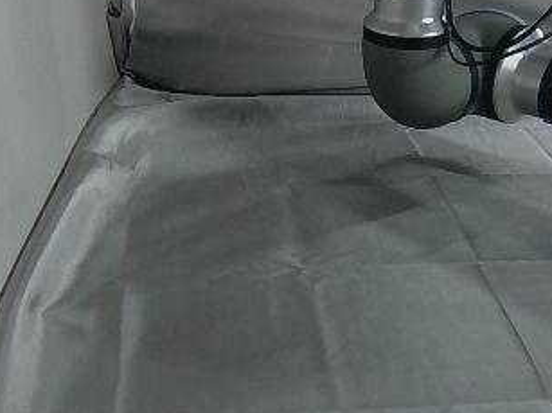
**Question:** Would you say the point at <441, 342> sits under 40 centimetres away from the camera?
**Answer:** no

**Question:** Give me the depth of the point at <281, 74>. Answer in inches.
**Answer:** approximately 52.3 inches

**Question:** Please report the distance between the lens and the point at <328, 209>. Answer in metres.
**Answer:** approximately 0.955 metres

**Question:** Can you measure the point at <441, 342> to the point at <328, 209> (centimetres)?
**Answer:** approximately 26.0 centimetres

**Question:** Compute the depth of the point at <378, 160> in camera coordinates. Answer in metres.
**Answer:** approximately 1.079 metres

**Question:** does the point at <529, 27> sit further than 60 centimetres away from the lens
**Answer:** yes

